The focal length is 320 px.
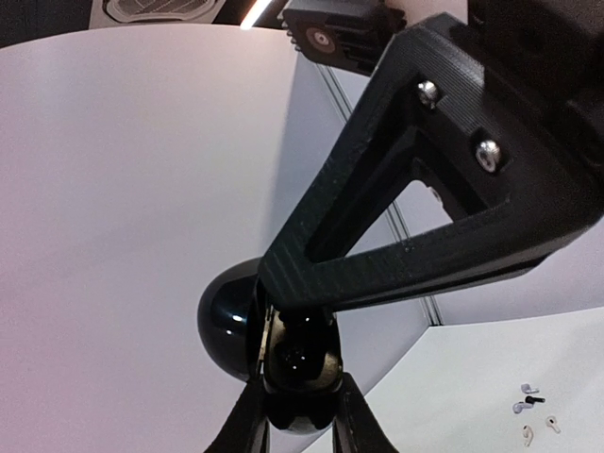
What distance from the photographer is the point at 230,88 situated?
0.645 m

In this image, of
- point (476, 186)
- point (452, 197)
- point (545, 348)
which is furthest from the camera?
point (545, 348)

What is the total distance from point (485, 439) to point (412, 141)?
49.1 centimetres

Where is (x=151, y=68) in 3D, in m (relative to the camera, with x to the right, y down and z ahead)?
(-0.294, -0.305, 0.542)

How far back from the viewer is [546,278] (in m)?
0.572

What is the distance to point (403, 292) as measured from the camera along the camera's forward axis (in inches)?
2.84

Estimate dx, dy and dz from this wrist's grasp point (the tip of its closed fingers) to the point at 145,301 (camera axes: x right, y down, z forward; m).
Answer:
(-0.241, 0.072, 0.361)

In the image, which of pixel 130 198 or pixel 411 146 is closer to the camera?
pixel 411 146

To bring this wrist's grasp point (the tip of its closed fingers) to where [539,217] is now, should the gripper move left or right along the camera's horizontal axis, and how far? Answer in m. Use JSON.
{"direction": "right", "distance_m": 0.044}

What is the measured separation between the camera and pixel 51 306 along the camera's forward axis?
36.5 centimetres

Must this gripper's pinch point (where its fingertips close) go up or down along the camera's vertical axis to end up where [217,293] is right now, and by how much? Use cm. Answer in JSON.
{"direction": "up", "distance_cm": 3.3}

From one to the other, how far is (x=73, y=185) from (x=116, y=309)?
0.207 m

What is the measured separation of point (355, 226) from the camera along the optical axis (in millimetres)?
96

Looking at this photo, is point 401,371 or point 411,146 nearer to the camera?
point 411,146

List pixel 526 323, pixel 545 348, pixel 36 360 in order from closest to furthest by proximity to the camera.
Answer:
pixel 36 360, pixel 545 348, pixel 526 323

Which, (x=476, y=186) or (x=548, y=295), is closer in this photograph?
(x=476, y=186)

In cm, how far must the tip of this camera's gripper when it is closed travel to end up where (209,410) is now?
47.4

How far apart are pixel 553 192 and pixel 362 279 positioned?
0.147 ft

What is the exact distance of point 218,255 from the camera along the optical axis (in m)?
0.547

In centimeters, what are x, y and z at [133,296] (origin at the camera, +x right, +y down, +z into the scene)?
(-25.7, 11.6, 44.3)

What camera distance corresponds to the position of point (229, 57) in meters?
0.663

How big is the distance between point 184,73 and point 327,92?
405mm

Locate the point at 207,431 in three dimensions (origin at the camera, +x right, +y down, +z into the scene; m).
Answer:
(-0.155, 0.351, 0.444)

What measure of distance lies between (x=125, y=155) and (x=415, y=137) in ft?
1.695

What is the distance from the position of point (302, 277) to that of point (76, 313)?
1.537 feet

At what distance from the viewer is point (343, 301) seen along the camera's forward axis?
0.074 meters

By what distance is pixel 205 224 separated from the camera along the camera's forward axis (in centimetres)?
54.5
